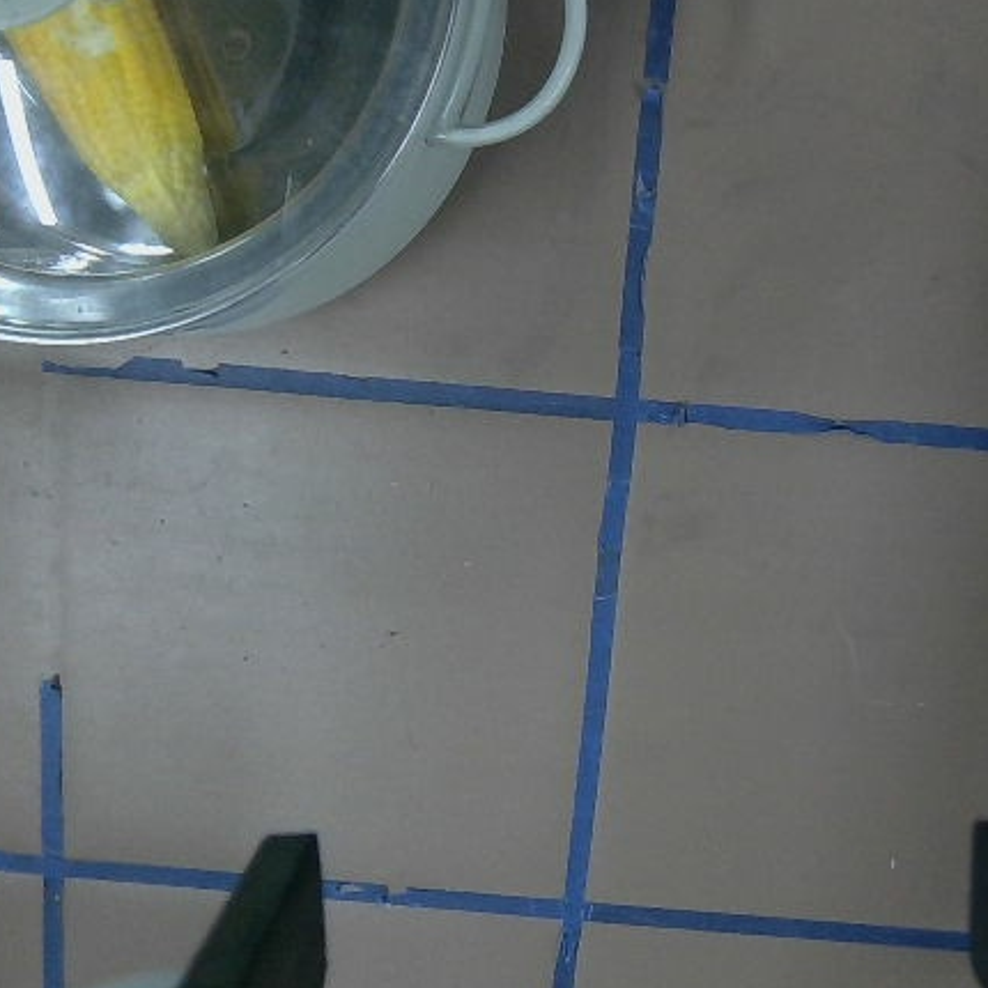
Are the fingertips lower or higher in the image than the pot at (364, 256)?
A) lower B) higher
A) lower
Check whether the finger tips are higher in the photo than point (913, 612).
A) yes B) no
B) no
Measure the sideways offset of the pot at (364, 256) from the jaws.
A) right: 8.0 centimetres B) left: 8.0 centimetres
B) left: 8.0 centimetres
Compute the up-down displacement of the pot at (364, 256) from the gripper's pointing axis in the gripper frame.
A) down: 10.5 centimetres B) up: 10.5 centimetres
B) up: 10.5 centimetres
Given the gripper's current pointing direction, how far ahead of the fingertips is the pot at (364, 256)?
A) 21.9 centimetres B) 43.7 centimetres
A) 21.9 centimetres
